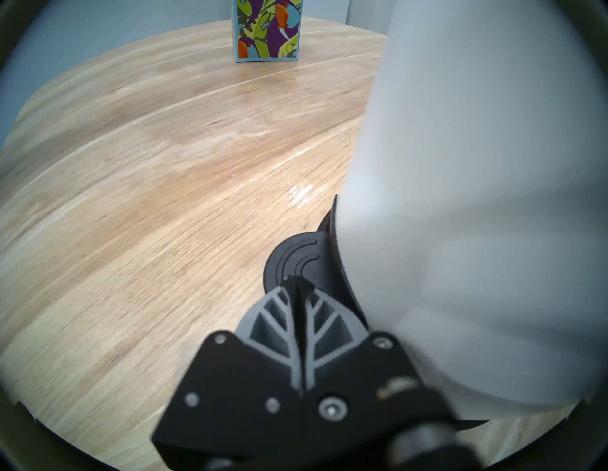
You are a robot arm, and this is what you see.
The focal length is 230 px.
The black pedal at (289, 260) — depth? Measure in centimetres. It's about 13.7 centimetres away.
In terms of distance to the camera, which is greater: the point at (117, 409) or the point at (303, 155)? The point at (303, 155) is deeper.
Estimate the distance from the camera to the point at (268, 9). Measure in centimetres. The camera is 29.6 centimetres from the point at (268, 9).
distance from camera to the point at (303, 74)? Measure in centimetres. It's roughly 33.9 centimetres from the lens.
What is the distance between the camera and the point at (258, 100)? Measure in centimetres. It's 27.5 centimetres away.
